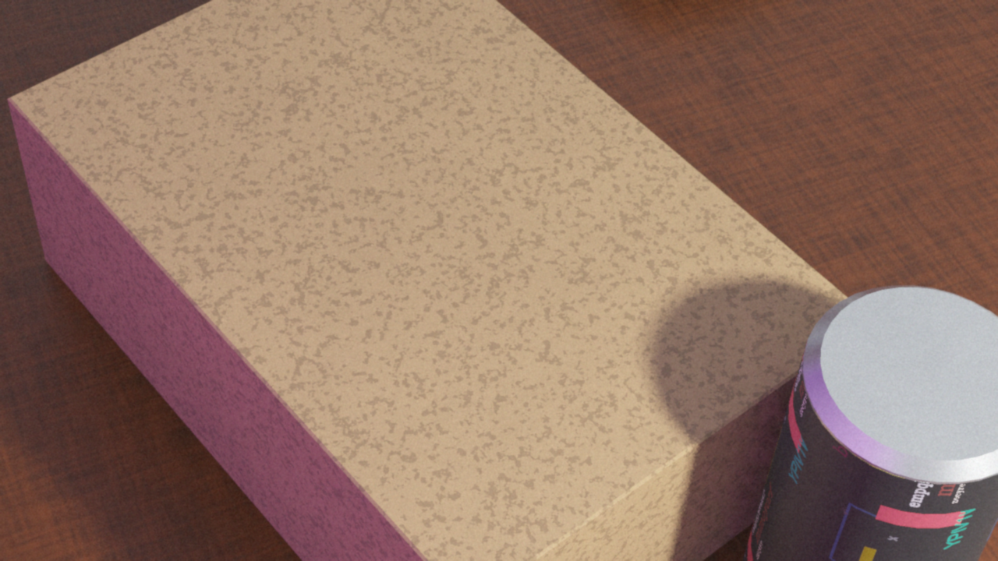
Query: Assess if pixel x=189, y=363 is at a larger distance from the camera than pixel x=721, y=100. Write 1 for yes and 0 for no.
Result: 0
Query: Guess how far pixel x=614, y=277 is from the lens. (Unit: cm)
Result: ~54 cm
Query: From this vantage point, how far off is pixel x=341, y=198? (Unit: cm)
Result: ~56 cm
Query: I need to know if pixel x=551, y=157 is closer than 27 cm to the camera. Write 1 for yes and 0 for no.
Result: 0
Query: Not the pixel distance, the real one: how far is pixel x=614, y=277 from pixel x=387, y=217? (Unit: cm)
Result: ~7 cm
